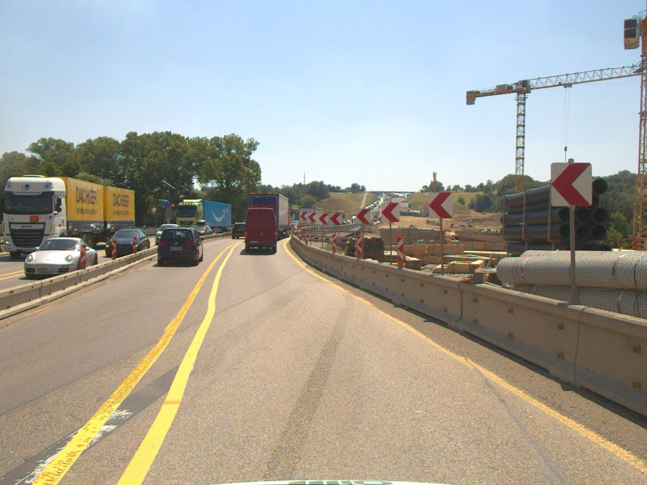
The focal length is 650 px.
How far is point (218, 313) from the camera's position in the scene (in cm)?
1312

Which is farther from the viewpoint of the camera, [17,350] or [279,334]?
[279,334]

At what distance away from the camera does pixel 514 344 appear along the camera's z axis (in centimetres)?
859

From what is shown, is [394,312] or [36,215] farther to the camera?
[36,215]

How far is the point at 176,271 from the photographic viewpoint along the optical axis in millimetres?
24926

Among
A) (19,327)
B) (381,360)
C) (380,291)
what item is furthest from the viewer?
(380,291)

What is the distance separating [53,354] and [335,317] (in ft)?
17.8

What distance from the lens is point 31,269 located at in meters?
25.8

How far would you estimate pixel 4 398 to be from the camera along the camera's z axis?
20.0 feet

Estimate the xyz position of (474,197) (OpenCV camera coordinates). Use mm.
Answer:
(3067, -882, 13301)

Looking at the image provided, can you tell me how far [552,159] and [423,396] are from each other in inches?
128

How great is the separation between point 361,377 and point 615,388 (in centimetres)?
253

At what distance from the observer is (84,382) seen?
22.2ft

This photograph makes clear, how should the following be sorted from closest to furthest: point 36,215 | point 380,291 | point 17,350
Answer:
point 17,350 < point 380,291 < point 36,215

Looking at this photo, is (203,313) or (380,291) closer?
(203,313)

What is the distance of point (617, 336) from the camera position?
6270mm

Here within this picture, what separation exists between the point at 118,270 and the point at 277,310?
12.3 m

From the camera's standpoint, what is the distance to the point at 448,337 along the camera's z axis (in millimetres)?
10038

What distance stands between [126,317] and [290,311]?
10.7 feet

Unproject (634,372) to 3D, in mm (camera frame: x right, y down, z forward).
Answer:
(2807, 1123, 5979)

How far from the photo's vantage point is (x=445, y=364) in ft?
26.2

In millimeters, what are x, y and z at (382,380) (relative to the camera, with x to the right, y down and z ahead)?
(637, 1414, 7047)

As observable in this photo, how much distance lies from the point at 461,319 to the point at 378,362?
3310 millimetres
